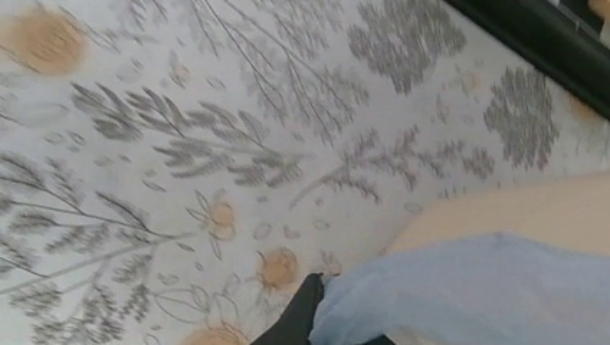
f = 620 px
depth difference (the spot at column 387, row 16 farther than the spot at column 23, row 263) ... 79 mm
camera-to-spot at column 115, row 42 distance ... 279 mm
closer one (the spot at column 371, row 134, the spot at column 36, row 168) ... The spot at column 36, row 168
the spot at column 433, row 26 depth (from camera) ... 347 mm
